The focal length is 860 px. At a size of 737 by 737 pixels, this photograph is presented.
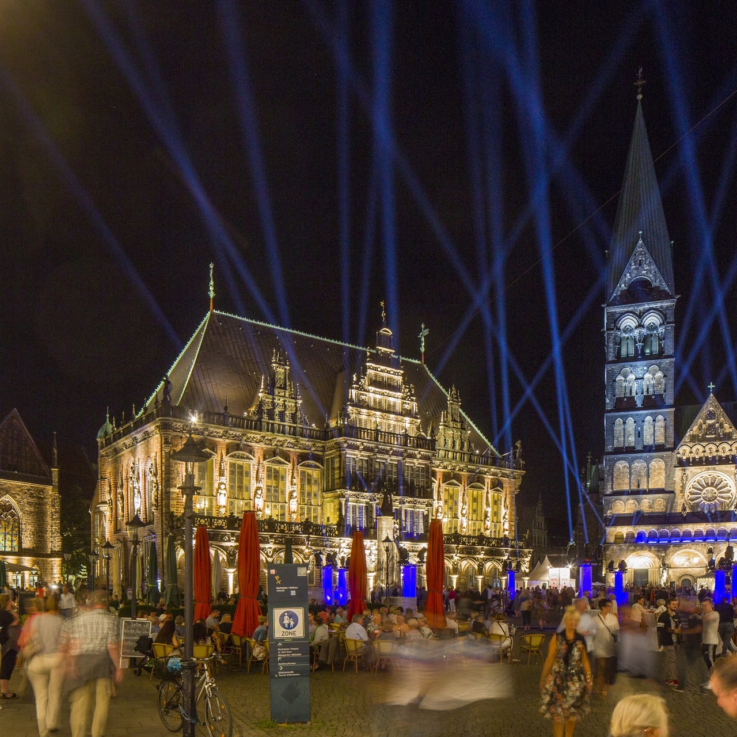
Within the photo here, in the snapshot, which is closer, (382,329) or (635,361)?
(382,329)

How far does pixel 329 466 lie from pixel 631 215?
36.5 metres

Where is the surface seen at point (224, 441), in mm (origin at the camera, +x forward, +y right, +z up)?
(48438, -8095, -4120)

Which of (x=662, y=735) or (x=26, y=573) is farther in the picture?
(x=26, y=573)

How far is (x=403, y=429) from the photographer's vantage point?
5659cm

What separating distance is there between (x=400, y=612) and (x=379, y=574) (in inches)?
967

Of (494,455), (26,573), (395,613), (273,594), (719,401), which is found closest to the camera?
(273,594)

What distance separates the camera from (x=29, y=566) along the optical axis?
1887 inches

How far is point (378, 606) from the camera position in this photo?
1256 inches

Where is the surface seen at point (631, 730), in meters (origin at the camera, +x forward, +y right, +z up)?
(3.76, 1.15, -1.58)

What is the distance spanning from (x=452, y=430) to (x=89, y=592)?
5010 cm

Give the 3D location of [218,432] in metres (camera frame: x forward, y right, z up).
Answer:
(48.09, -8.36, -3.55)

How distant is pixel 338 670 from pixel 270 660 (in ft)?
23.5

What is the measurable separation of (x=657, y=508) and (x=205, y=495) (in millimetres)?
38050

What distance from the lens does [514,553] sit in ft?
199

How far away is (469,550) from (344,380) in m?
14.2

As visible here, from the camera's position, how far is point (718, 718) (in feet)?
42.5

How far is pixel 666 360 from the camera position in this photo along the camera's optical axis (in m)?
69.6

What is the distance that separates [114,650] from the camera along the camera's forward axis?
10.2 m

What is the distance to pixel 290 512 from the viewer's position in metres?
50.6

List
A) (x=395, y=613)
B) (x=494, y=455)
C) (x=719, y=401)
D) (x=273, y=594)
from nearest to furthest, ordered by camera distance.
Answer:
(x=273, y=594) → (x=395, y=613) → (x=494, y=455) → (x=719, y=401)

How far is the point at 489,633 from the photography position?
1888cm

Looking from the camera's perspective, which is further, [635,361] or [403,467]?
[635,361]
